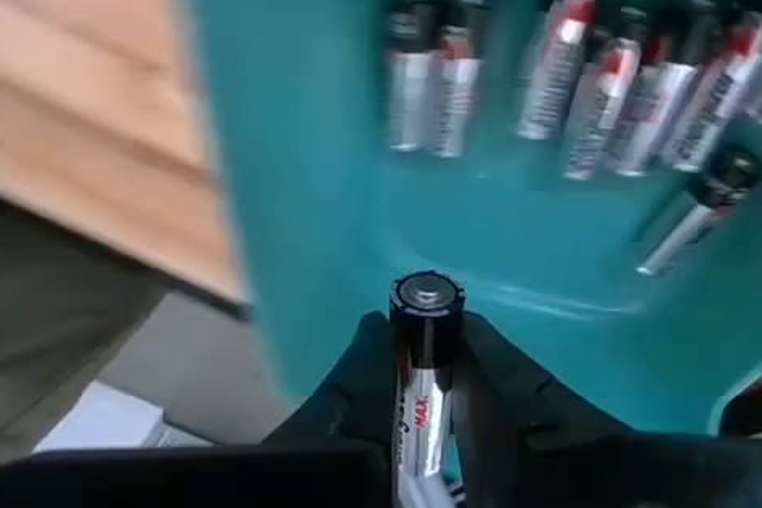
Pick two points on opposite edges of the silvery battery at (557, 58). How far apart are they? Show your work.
Real size ≈ 1.6 cm
Edge pixels: (528, 49), (582, 67)
Apparent size = √((582 − 528)² + (67 − 49)²) = 57 px
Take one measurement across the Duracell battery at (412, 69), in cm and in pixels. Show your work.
Real size ≈ 1.3 cm
Edge pixels: (389, 68), (430, 70)
Apparent size = √((430 − 389)² + (70 − 68)²) = 41 px
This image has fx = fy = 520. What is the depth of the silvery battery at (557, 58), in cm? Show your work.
Distance = focal length × real size ÷ apparent size = 520 × 1.6 ÷ 57 = 14.6 cm
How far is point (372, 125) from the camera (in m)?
0.18
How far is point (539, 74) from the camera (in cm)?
15.3
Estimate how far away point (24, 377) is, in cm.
42.1
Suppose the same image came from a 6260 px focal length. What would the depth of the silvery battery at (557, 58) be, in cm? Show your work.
Distance = focal length × real size ÷ apparent size = 6260 × 1.6 ÷ 57 = 175.7 cm
